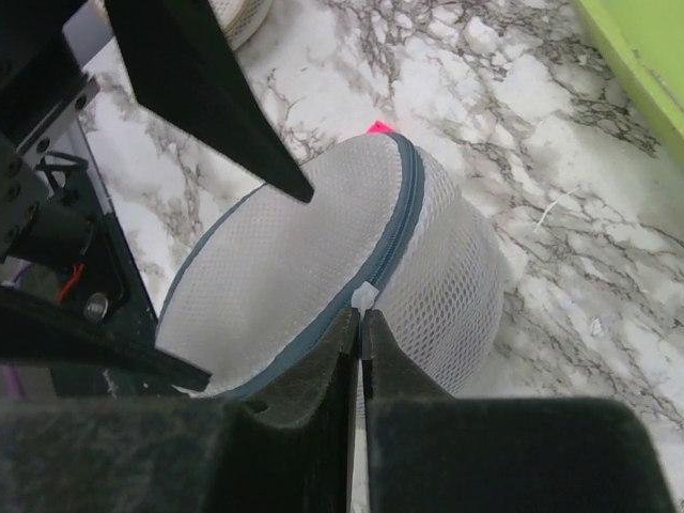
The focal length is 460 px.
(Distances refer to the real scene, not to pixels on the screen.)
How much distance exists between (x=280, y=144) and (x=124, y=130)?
0.44 m

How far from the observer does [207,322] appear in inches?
8.76

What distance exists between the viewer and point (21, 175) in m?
0.15

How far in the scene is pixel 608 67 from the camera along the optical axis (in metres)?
0.31

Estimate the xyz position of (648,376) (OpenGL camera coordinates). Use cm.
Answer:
(17.3, -6.8, -24.6)

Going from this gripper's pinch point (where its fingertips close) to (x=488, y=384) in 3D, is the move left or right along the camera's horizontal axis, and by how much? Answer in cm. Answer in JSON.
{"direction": "right", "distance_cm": 8.6}

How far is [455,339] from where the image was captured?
0.20 m

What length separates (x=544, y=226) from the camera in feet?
0.97

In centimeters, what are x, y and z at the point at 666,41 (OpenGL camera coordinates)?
(21.7, 14.5, -29.1)

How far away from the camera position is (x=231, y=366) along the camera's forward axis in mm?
194

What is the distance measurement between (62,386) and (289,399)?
46.1 centimetres

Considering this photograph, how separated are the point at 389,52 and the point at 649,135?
21.8cm

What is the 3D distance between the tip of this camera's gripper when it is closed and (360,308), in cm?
0.3

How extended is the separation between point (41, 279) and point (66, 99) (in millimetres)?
423

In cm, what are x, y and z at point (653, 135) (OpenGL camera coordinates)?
(20.1, 7.9, -28.1)

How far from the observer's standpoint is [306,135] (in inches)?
16.24

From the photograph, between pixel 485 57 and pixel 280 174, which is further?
pixel 485 57

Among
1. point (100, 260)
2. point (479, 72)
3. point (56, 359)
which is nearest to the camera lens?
point (56, 359)

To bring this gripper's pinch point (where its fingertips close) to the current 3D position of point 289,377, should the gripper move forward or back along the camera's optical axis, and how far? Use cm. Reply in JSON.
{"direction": "back", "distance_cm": 5.9}

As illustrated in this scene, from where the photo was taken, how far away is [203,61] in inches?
5.47

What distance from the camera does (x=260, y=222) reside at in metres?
0.24

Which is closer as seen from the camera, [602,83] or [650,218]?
[650,218]

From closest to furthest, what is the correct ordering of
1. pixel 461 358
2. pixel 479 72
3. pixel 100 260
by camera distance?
pixel 461 358, pixel 479 72, pixel 100 260

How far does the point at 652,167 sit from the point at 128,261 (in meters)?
0.45

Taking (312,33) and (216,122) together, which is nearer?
(216,122)

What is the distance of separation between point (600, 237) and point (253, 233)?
0.21 metres

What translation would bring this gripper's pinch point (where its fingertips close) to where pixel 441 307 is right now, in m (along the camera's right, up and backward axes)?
(0.034, -0.001, -0.033)
